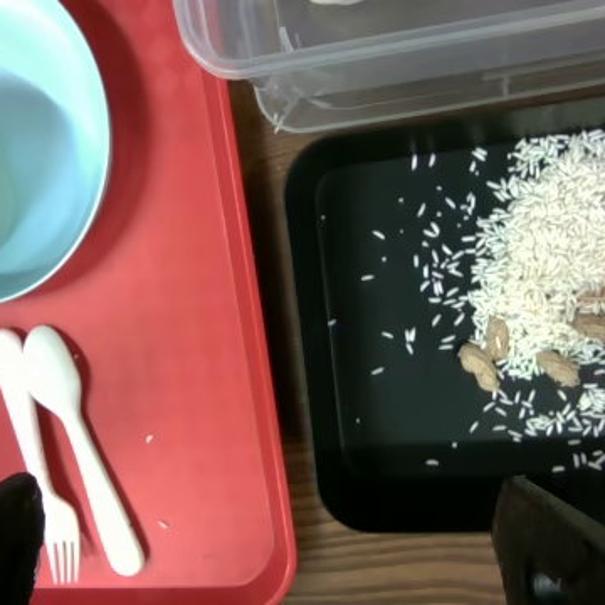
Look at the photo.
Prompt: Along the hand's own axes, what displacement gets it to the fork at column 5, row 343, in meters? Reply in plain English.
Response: The TCP reaches the fork at column 5, row 343 after a tool-frame translation of 0.156 meters to the left, 0.085 meters down and 0.209 meters forward.

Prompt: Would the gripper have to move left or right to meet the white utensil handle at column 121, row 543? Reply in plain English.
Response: Relative to the gripper, the white utensil handle at column 121, row 543 is on the left.

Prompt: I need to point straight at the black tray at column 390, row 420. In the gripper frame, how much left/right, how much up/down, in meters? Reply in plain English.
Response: The sideways and vertical offset from the gripper's axis to the black tray at column 390, row 420 is 0.064 meters to the right and 0.106 meters down.

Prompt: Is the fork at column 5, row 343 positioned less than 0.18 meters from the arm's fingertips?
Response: No

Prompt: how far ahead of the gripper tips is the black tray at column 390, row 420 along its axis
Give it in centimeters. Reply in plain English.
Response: Moving straight along its axis, the tool tip reaches the level of the black tray at column 390, row 420 after 16.4 centimeters.

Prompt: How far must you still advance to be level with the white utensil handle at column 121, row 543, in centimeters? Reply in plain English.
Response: The white utensil handle at column 121, row 543 lies ahead of the gripper tips, along the gripper axis, by 16.2 centimeters.

